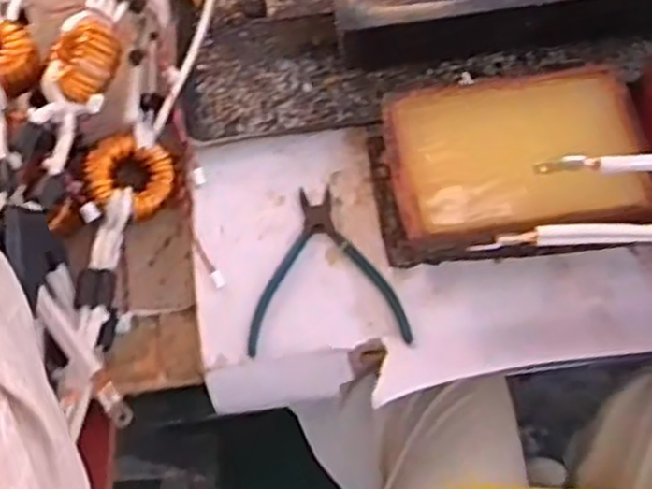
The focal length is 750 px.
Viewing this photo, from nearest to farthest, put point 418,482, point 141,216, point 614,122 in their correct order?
point 614,122
point 141,216
point 418,482

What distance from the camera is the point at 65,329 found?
0.570 m

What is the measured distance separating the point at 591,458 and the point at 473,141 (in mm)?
310

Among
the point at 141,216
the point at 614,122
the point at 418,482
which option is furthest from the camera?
the point at 418,482

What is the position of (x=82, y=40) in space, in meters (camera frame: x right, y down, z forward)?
(-0.207, -0.174, 0.622)

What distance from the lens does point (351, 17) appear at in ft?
1.969

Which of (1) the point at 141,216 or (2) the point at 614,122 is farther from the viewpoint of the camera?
(1) the point at 141,216

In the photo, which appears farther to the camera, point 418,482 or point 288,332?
point 418,482

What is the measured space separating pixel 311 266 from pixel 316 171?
84 mm

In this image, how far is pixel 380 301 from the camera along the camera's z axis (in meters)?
0.615

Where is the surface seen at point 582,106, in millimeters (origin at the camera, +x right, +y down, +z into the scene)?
(207, -112, 586)

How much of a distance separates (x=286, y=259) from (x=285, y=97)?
15.4cm

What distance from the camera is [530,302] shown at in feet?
1.979

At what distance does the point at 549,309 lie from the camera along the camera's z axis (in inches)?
23.48

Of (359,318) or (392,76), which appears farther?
(392,76)

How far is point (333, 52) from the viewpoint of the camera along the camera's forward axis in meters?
0.688

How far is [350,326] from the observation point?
61.3 centimetres

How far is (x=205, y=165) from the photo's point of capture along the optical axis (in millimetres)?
658

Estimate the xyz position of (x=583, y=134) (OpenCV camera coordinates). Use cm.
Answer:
(20.7, -8.9, 58.7)

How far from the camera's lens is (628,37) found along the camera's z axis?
67.2 cm

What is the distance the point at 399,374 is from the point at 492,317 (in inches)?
3.37

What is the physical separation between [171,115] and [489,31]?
0.307 meters

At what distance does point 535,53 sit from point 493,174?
0.527 ft
